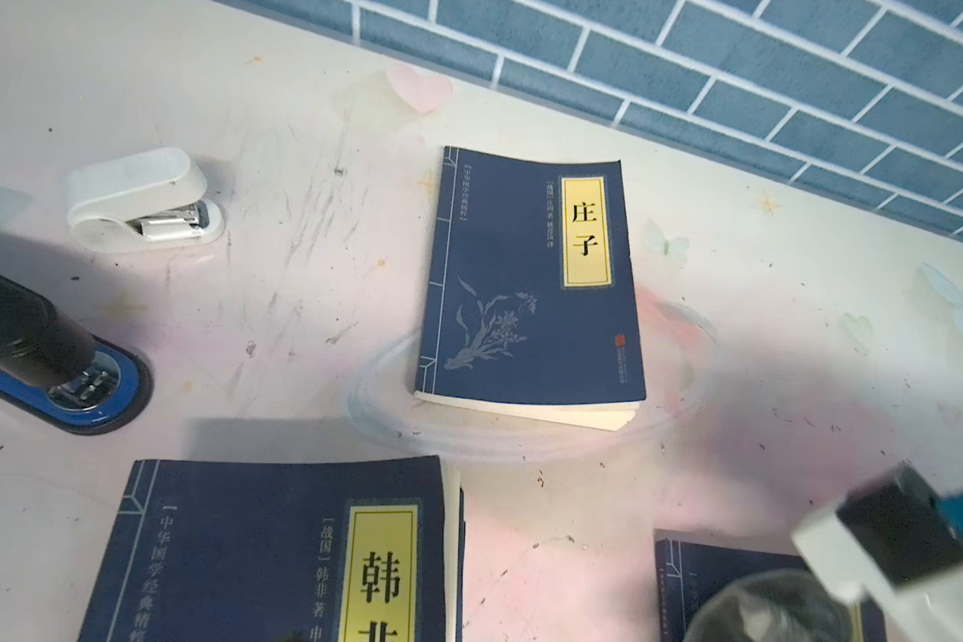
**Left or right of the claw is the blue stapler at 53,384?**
Left

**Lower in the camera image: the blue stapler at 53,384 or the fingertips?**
The fingertips

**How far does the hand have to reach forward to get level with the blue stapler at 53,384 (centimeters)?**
9.5 cm

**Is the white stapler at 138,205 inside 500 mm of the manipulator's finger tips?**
Yes

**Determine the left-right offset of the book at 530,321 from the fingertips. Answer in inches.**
0.6 in right

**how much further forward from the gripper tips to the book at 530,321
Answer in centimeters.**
19.6 cm

